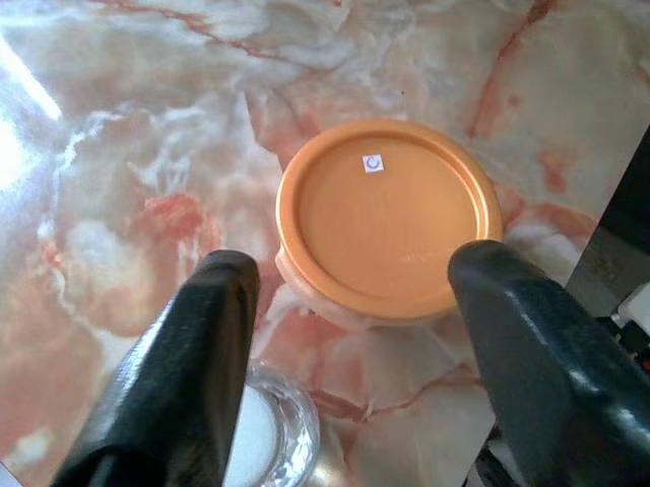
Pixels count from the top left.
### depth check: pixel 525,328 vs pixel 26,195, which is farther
Pixel 26,195.

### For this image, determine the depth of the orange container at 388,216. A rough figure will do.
23 cm.

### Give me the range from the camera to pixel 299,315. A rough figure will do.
25 cm.

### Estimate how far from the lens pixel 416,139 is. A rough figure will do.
24 cm.

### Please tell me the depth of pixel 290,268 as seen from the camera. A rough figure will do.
21 cm.

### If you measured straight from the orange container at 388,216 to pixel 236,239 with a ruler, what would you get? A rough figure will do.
10 cm.

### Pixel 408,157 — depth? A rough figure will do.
24 cm.

